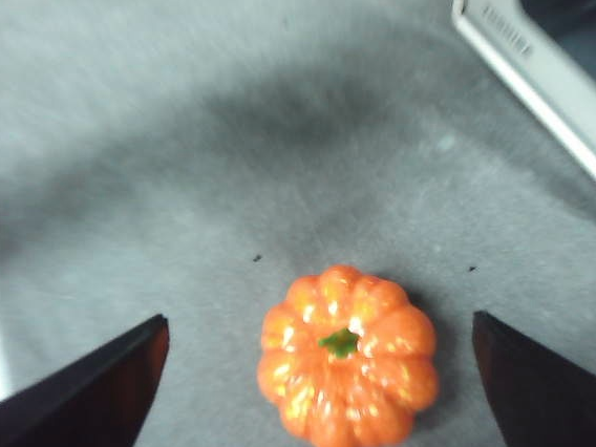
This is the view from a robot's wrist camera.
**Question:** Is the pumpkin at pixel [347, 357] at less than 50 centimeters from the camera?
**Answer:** Yes

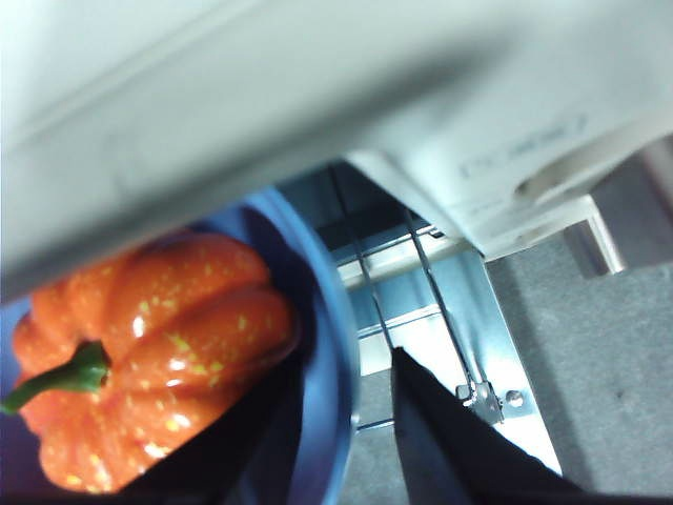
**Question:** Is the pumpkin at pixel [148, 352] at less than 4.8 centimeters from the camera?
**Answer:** No

